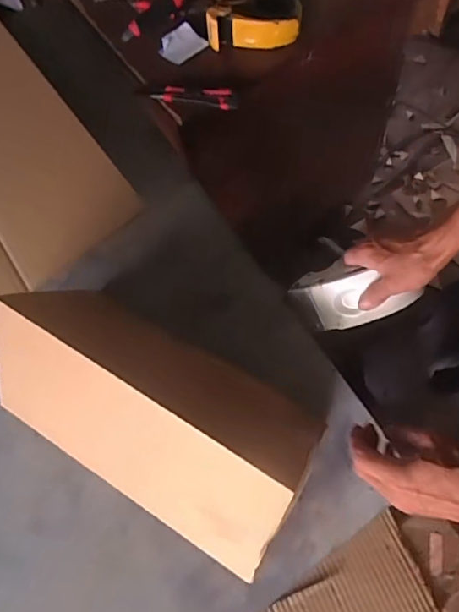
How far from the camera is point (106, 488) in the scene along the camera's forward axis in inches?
26.57

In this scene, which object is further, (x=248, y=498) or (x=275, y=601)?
(x=275, y=601)

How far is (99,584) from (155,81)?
0.783m

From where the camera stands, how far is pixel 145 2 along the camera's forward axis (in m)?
0.978

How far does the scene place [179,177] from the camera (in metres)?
0.845

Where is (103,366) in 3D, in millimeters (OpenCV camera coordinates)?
(-129, 58, 543)

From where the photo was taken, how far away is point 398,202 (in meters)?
1.672

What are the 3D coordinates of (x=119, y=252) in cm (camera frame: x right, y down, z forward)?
(-17.4, -9.3, 80.5)

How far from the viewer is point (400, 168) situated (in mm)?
1818

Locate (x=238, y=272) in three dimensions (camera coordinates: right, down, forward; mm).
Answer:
(17, -58, 767)

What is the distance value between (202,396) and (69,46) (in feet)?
2.445

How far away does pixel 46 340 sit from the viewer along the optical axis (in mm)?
567

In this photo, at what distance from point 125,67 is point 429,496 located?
0.880 meters

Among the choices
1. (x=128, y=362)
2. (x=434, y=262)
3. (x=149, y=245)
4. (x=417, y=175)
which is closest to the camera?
(x=434, y=262)

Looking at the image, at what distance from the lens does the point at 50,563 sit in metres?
0.656

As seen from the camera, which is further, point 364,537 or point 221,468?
point 364,537

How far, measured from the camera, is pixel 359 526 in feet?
2.060

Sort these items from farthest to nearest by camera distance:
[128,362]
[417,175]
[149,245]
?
[417,175] > [149,245] > [128,362]

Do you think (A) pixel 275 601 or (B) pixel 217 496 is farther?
(A) pixel 275 601

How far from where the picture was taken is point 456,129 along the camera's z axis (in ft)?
6.047

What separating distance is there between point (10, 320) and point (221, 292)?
294 millimetres

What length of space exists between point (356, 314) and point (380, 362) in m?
0.533

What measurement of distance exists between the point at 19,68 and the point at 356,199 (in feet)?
3.900
